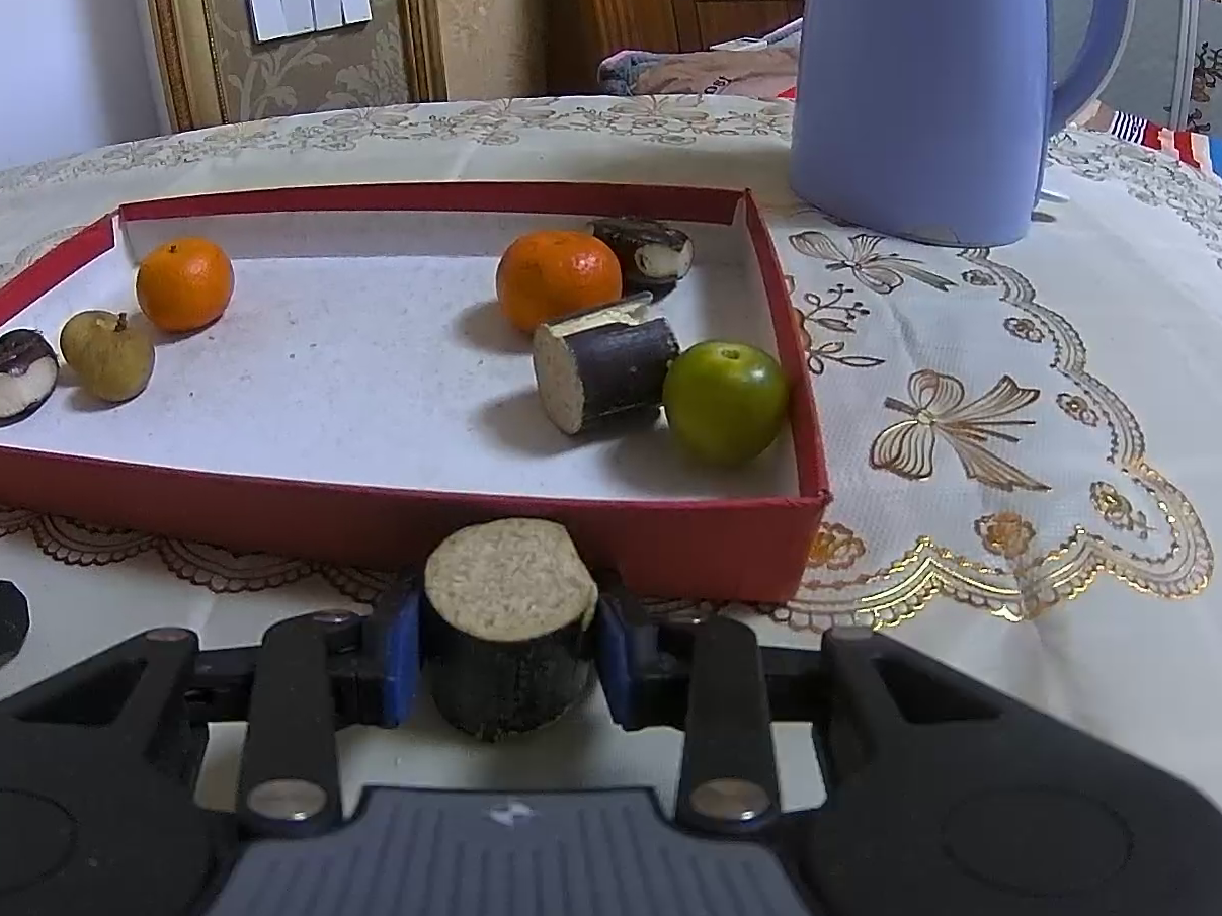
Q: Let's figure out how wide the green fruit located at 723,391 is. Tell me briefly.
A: Around 3 centimetres across.
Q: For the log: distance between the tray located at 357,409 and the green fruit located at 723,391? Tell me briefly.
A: Somewhere around 12 centimetres.
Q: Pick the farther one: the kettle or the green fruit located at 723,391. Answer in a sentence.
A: The kettle lies farther out.
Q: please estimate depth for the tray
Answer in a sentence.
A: It's about 24 centimetres away.
